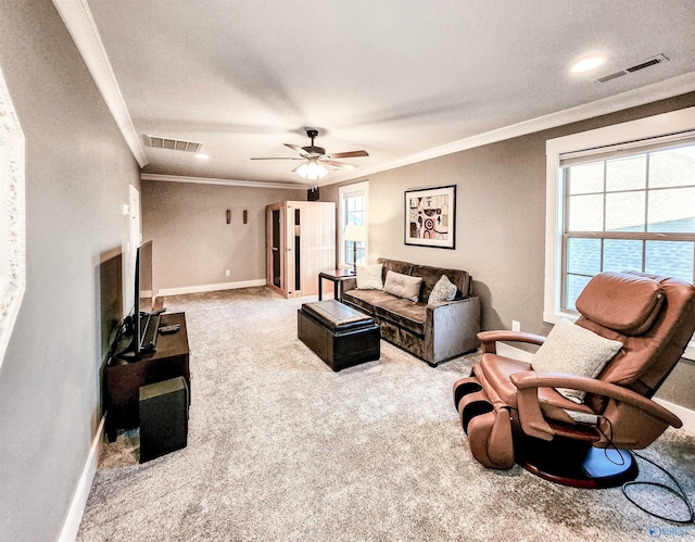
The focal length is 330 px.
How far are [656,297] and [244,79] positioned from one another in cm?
289

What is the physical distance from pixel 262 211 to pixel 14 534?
22.3ft

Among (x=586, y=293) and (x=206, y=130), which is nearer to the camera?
(x=586, y=293)

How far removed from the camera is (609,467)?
192 cm

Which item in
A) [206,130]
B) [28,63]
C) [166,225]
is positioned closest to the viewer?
[28,63]

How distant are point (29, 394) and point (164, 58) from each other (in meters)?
1.99

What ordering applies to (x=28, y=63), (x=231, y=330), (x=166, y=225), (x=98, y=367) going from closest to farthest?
1. (x=28, y=63)
2. (x=98, y=367)
3. (x=231, y=330)
4. (x=166, y=225)

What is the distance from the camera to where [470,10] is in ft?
5.23

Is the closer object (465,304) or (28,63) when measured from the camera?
(28,63)

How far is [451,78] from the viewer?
7.59 feet

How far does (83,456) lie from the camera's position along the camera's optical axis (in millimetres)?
1705

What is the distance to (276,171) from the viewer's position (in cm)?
582

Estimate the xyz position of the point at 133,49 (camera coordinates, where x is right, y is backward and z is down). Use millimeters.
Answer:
(-1284, -1971, -1326)

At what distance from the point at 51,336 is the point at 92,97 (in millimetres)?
1622

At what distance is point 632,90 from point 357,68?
2090 mm

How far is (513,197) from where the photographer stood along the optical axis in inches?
136

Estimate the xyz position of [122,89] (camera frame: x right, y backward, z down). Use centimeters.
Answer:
(-172, -251, -138)

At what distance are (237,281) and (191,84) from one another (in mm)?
5332

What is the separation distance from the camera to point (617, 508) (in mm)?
1668

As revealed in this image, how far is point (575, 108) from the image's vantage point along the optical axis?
9.22 feet

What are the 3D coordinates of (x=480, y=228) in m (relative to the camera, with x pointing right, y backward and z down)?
(1.55, -3.83, -0.49)

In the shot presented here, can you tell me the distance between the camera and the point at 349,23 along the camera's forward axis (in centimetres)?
170

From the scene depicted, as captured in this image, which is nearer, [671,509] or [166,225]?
[671,509]
